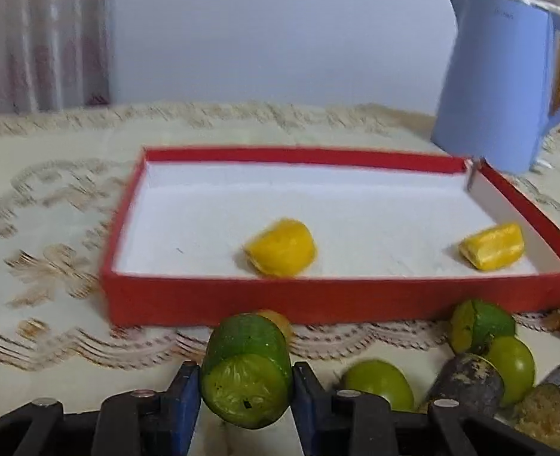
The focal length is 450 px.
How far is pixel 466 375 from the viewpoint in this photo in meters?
0.170

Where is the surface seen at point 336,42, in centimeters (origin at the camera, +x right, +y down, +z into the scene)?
(15.5, -49.2, 111.0)

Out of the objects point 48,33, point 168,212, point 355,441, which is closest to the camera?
point 355,441

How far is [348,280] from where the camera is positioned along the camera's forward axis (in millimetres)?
220

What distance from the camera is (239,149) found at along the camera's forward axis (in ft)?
1.233

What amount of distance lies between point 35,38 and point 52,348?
110.3 centimetres

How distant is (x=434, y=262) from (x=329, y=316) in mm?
113

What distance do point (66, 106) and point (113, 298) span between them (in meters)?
1.153

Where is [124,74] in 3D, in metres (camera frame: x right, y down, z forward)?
(-0.464, -0.475, 1.249)

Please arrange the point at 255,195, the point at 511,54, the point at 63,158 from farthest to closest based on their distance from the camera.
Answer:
the point at 511,54, the point at 63,158, the point at 255,195

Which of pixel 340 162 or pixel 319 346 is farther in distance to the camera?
pixel 340 162

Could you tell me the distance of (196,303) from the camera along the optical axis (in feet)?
0.710

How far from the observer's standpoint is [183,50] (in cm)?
119.3

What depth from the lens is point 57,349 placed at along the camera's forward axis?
0.650 feet

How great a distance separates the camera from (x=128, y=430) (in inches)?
3.05

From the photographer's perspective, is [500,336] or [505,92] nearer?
[500,336]

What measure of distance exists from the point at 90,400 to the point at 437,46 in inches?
44.92

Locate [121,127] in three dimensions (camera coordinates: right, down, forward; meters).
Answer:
(-0.191, -0.125, 0.511)

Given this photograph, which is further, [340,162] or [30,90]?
[30,90]

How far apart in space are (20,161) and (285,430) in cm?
39.7

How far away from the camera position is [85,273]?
257mm

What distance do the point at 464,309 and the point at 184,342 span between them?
148mm

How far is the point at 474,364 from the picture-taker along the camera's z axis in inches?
6.89
